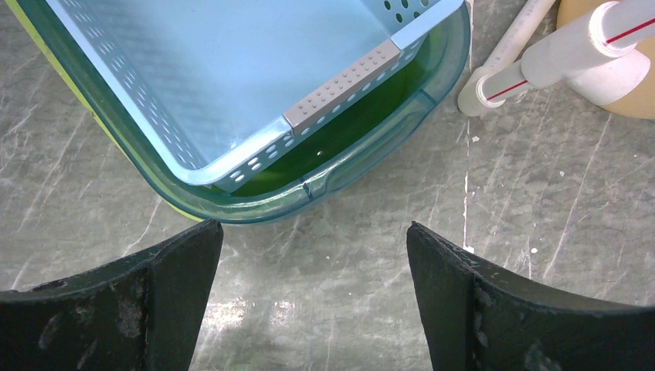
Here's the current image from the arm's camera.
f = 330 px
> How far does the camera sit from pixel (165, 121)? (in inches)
9.2 in
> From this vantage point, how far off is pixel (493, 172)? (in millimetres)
371 mm
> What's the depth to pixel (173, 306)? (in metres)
0.102 m
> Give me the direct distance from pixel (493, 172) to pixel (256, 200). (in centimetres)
28.5 cm
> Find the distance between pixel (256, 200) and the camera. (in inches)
8.0 in
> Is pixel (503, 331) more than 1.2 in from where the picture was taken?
yes
